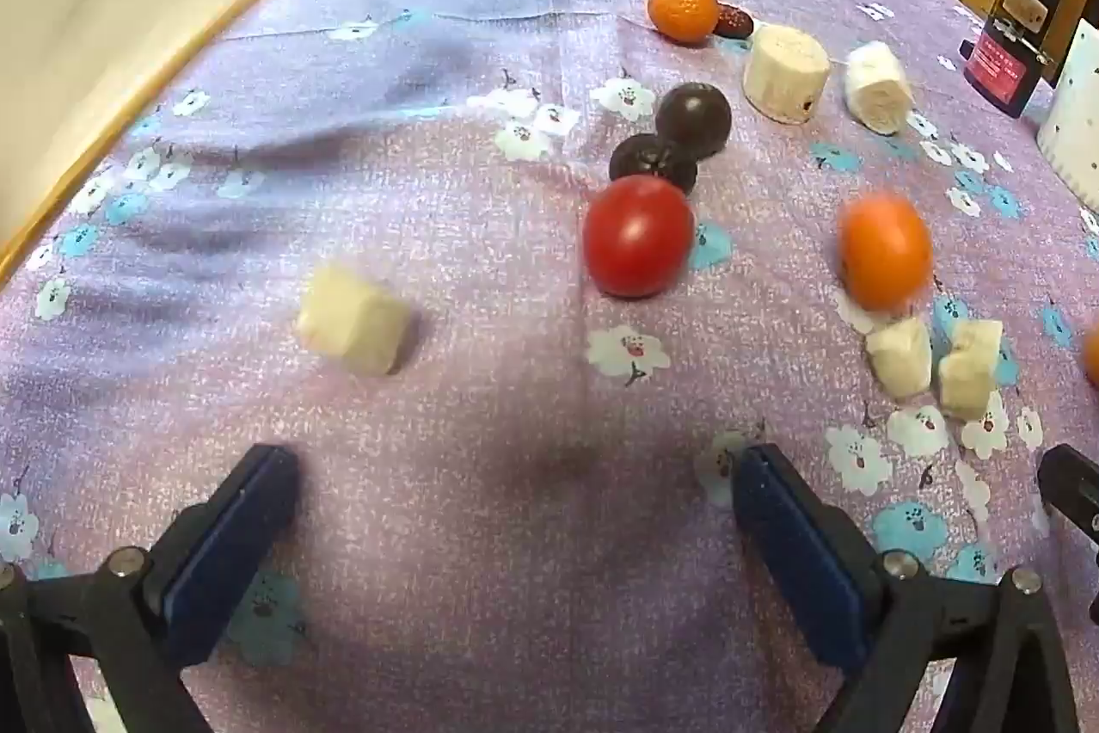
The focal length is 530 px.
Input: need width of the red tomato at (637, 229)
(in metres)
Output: About 0.03 m, judging by the image.
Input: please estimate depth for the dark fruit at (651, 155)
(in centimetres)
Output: Roughly 14 cm.
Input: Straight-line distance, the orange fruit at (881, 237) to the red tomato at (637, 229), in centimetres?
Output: It comes to 7 cm.
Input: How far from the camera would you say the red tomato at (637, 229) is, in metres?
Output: The depth is 0.12 m.
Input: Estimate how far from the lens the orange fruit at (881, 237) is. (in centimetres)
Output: The orange fruit at (881, 237) sits about 12 cm away.
